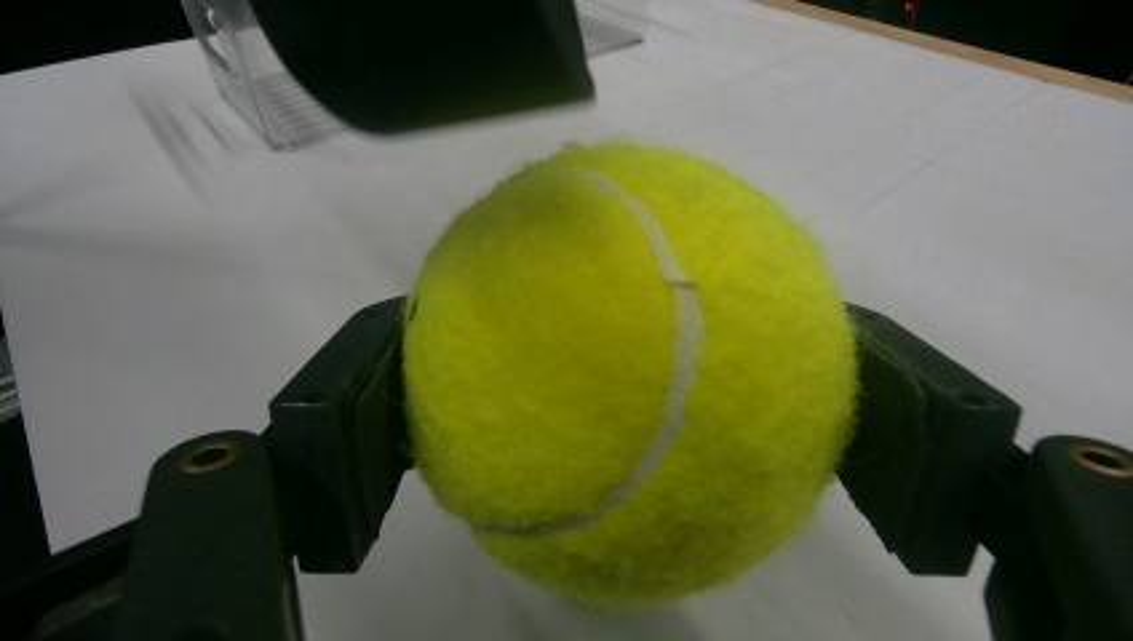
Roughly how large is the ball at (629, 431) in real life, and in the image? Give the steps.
Physical size: about 5.2 cm
Edge pixels: (629, 142), (629, 602)
Size in pixels = 602 - 142 = 460 px
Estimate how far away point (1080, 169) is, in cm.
26.8
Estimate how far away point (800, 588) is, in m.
0.13
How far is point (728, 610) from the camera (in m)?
0.13
